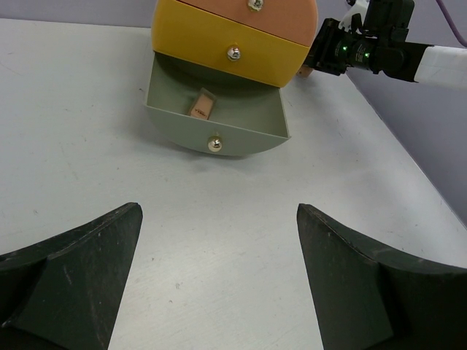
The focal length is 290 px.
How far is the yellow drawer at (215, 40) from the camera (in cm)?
42.3
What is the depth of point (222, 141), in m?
0.426
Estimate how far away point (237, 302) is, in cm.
37.0
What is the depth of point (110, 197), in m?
0.379
